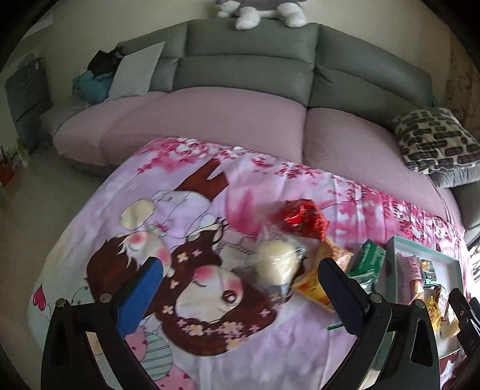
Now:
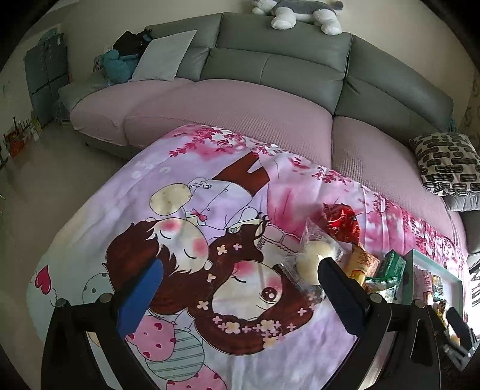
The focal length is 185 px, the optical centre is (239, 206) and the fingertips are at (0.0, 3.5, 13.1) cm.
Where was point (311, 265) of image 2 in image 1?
[266, 266]
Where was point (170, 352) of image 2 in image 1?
[144, 353]
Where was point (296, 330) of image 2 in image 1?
[260, 331]
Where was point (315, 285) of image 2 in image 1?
[275, 285]
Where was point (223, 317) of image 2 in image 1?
[187, 320]
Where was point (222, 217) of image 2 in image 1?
[182, 226]
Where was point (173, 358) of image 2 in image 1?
[146, 359]
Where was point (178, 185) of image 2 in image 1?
[143, 200]
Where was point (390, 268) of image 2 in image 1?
[365, 259]
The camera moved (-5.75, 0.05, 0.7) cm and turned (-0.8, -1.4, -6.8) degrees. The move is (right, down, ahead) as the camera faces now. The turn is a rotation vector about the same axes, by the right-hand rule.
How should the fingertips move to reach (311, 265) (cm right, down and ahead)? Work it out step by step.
Same point in image 1: (266, 266)
Lens distortion: too large to triangulate
Depth ≈ 19.1 cm
Right of the camera ≈ 8.2 cm
Down from the camera ≈ 6.7 cm
Offset = (right, down, depth) - fingertips = (8.2, 6.7, 19.1) - (0.0, 3.5, 13.1) = (8.2, 3.2, 6.0) cm
Is that point where the fingertips would close? no
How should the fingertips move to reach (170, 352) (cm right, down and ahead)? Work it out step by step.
Same point in image 1: (144, 353)
Lens distortion: too large to triangulate
Depth ≈ 14.9 cm
Right of the camera ≈ -7.7 cm
Down from the camera ≈ 16.4 cm
Offset = (right, down, depth) - fingertips = (-7.7, 16.4, 14.9) - (0.0, 3.5, 13.1) = (-7.7, 12.9, 1.8) cm
Is that point where the fingertips would close? no
